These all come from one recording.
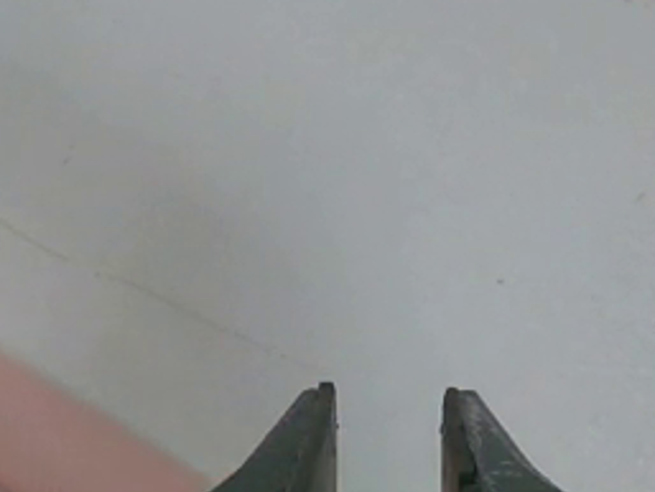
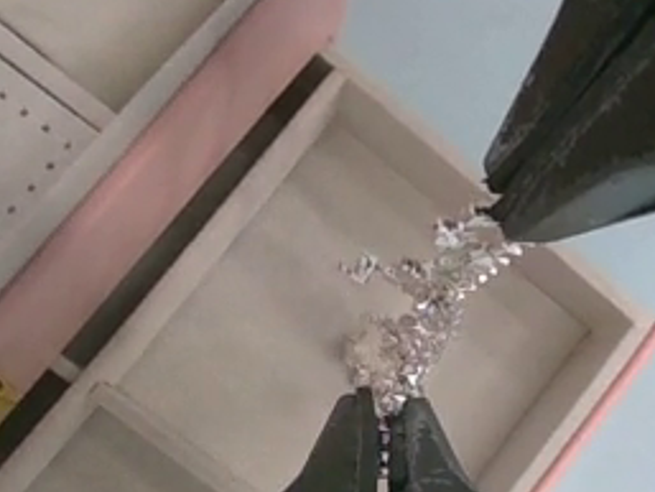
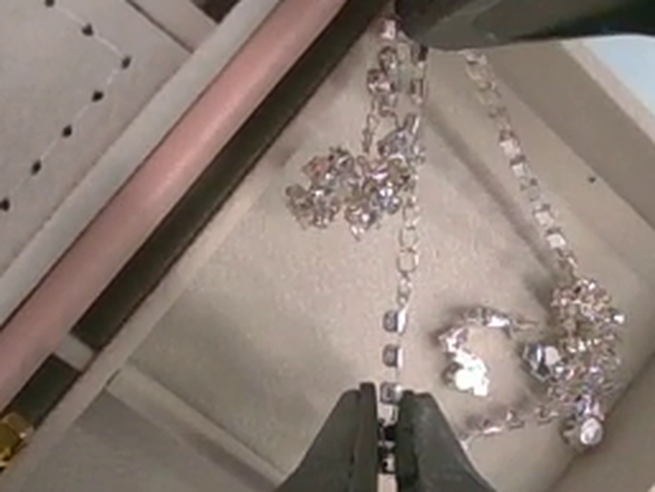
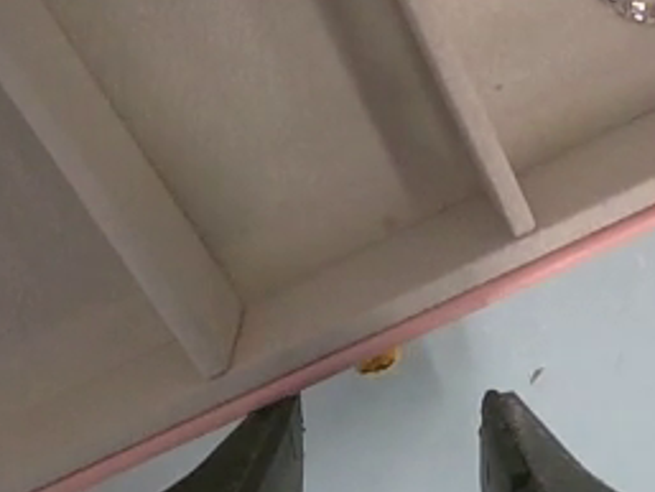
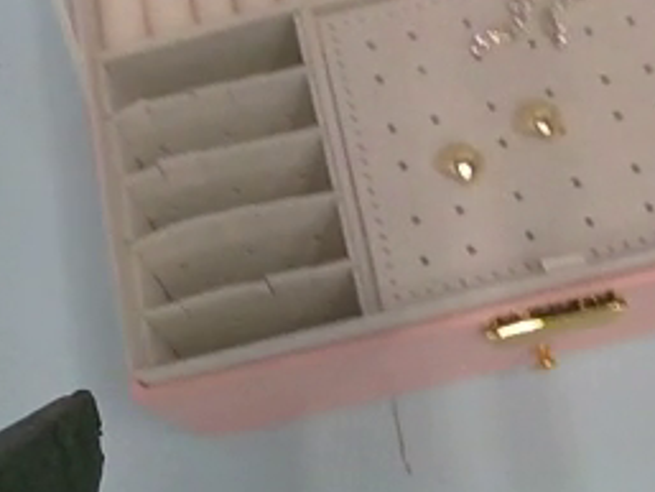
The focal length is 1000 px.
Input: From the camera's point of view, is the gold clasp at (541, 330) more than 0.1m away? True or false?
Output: True
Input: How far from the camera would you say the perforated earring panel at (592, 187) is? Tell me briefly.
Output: About 0.26m.
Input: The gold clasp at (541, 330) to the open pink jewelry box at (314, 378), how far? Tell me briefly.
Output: About 0.07m, straight-line.
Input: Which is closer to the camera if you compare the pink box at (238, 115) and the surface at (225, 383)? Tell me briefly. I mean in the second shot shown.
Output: the pink box at (238, 115)
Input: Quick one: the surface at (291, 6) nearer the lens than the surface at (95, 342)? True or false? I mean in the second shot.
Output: True
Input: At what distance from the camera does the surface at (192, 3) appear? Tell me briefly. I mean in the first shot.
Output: Depth: 0.28m.
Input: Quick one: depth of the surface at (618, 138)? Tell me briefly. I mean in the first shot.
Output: 0.26m.
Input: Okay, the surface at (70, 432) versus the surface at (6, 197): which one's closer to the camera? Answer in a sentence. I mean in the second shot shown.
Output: The surface at (6, 197) is nearer.
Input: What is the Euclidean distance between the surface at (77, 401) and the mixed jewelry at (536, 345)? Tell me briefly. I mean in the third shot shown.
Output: About 0.08m apart.
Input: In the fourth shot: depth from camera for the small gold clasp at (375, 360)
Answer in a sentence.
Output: The small gold clasp at (375, 360) sits about 0.14m away.
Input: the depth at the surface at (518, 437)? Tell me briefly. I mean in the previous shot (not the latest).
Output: About 0.12m from the camera.
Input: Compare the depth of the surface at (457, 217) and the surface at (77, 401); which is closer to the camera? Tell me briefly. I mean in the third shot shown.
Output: Closer: the surface at (77, 401)
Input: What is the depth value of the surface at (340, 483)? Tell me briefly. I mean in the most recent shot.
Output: Looks like 0.33m.
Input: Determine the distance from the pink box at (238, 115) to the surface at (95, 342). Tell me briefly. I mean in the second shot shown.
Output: Around 0.06m.
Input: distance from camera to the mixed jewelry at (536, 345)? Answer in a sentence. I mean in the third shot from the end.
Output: It's roughly 0.18m from the lens.
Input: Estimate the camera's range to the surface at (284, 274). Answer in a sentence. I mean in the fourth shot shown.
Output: It's roughly 0.15m from the lens.
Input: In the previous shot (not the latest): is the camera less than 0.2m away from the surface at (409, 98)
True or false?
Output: True
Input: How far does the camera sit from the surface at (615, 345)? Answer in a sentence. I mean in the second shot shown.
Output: I'd say 0.21m.
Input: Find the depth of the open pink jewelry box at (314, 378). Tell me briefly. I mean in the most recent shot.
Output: Close to 0.28m.
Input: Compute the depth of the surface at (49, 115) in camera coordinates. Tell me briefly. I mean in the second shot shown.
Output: Depth: 0.16m.
